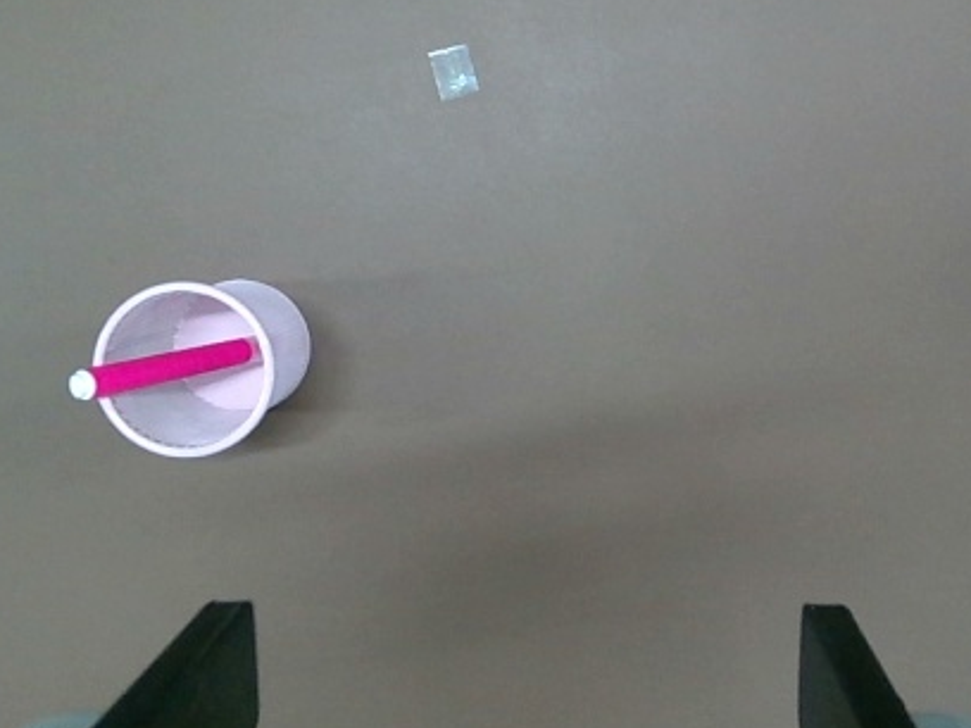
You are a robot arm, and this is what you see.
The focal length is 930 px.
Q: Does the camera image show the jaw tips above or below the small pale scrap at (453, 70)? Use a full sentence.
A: The jaw tips appear below the small pale scrap at (453, 70) in the camera image.
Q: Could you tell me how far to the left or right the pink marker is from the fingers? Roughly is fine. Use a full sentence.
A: The side-to-side move that centers the gripper on the pink marker is 22cm left.
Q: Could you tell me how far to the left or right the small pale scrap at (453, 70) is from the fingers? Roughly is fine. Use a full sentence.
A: The side-to-side move that centers the gripper on the small pale scrap at (453, 70) is 7cm left.
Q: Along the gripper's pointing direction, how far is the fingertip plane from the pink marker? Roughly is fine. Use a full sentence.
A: Counting only the direction the gripper points, the pink marker is ahead of the jaw tips by 30cm.
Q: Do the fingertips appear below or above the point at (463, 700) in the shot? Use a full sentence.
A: The fingertips appear above the point at (463, 700) in the shot.
